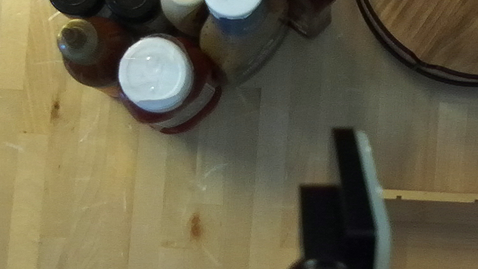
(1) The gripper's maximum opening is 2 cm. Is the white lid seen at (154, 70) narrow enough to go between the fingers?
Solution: Nope
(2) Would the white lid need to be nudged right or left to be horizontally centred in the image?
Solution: Right
